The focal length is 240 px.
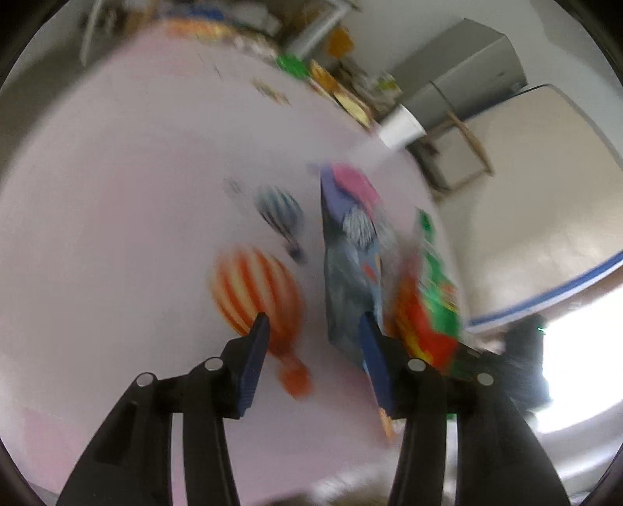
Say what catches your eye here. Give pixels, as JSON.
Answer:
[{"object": "blue-grey wrapper", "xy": [350, 265]}]

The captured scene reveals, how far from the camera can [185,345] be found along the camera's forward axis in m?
0.099

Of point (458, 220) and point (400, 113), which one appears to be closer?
point (400, 113)

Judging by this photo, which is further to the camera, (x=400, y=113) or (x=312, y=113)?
(x=400, y=113)

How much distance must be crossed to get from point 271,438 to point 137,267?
4.48 inches

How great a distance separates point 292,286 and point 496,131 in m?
1.920

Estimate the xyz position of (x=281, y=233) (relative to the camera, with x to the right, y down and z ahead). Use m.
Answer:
(-0.021, -0.020, 0.167)

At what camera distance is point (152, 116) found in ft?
0.424

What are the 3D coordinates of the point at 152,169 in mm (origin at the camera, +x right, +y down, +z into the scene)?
(-101, -58, 119)

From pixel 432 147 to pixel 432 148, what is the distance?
0.016 meters

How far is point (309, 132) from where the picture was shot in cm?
25.7

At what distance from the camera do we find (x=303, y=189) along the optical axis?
20.3 centimetres

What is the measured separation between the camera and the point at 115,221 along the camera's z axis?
0.311ft

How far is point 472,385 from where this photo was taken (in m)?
0.064

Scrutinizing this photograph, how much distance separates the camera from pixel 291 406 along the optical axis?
4.68 inches

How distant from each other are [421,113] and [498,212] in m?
0.991

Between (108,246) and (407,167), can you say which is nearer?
(108,246)

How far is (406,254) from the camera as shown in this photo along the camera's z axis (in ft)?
0.915
